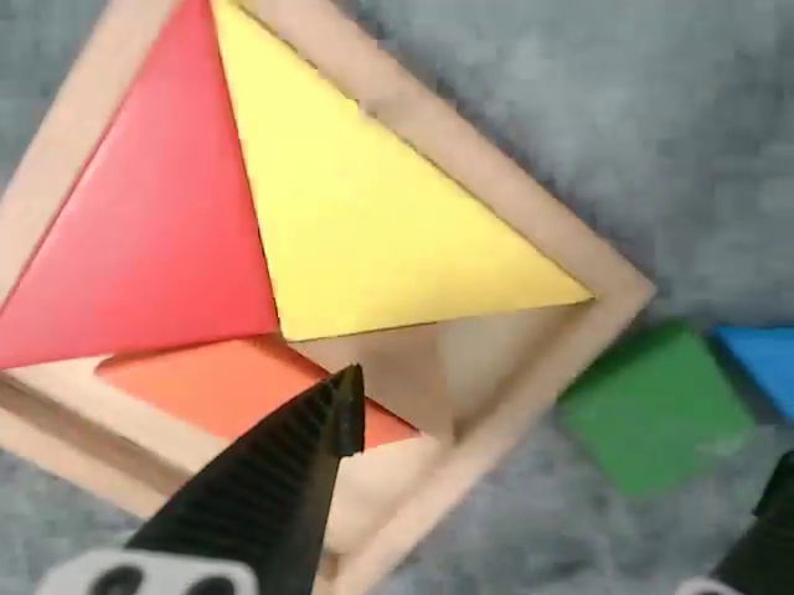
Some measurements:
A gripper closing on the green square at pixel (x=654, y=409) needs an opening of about 4 cm.
